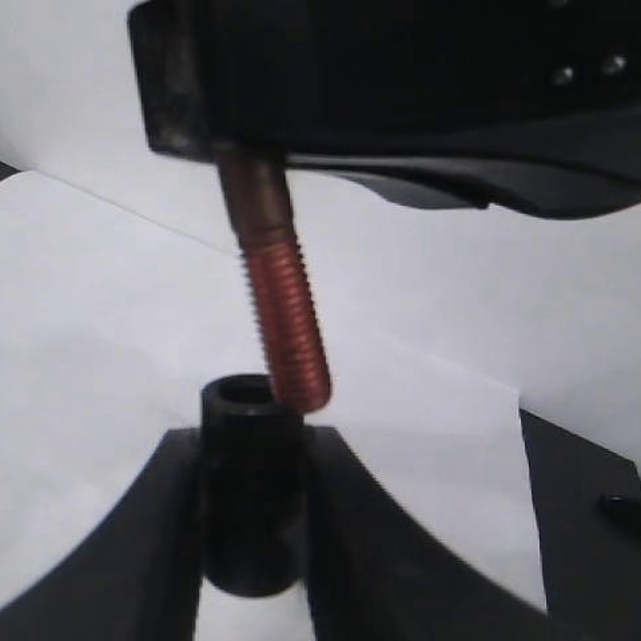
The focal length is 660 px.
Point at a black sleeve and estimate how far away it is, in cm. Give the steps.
Location: (250, 496)
Endpoints: (251, 374), (251, 597)
Size in the image = 597 - 374 = 223 px
Physical size ≈ 3.7 cm
Depth = focal length × physical size / size in the image = 660 × 3.7 / 223 = 11.0 cm
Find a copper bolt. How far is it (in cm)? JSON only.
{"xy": [283, 322], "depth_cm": 10.3}
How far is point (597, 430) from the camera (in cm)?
63.6
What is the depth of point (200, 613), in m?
0.356
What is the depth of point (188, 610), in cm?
9.9
